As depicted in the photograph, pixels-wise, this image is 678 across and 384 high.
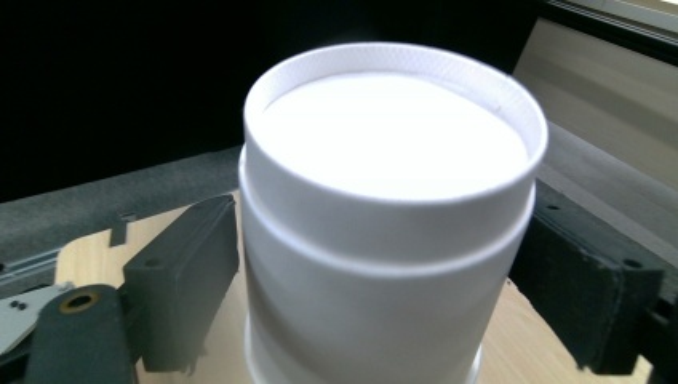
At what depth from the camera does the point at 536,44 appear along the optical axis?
1.365 m

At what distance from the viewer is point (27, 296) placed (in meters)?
0.239

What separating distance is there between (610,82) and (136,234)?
58.26 inches

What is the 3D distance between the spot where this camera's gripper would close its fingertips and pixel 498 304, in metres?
0.372

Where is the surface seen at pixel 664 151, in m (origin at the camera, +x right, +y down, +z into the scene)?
(1.057, -0.135, 1.115)

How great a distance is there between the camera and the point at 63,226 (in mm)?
1358

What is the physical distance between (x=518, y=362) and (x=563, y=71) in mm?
1324

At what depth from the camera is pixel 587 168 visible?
1.536 metres

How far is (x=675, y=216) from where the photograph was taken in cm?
130.5

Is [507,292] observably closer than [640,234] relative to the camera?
Yes

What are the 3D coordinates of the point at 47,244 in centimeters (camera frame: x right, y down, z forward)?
(-109.1, 19.2, 129.2)

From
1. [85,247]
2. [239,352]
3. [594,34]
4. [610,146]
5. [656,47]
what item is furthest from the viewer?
[610,146]

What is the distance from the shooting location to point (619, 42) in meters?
0.819

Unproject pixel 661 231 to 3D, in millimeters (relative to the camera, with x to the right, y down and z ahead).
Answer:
(1266, 150, 1348)

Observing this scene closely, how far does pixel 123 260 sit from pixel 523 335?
19.47 inches

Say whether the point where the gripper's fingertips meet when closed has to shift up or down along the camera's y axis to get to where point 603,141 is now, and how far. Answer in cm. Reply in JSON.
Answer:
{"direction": "up", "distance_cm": 19.5}

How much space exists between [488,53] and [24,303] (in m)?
1.200

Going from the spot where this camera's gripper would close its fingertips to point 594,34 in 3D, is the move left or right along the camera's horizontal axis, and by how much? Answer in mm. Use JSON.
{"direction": "right", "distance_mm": 632}

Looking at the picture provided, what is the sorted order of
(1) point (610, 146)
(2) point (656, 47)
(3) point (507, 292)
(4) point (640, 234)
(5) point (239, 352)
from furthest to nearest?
1. (4) point (640, 234)
2. (1) point (610, 146)
3. (2) point (656, 47)
4. (3) point (507, 292)
5. (5) point (239, 352)

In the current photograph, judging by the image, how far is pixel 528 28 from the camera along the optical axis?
1.045 m

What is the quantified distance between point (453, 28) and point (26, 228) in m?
1.699

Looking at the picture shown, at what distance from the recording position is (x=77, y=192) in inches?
58.60

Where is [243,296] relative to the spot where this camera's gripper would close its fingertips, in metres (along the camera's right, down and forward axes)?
(-0.121, 0.116, 0.302)

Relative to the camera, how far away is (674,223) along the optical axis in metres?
1.313

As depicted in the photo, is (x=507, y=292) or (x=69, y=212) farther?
(x=69, y=212)

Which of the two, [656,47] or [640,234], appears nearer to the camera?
[656,47]

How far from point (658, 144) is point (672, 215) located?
380mm
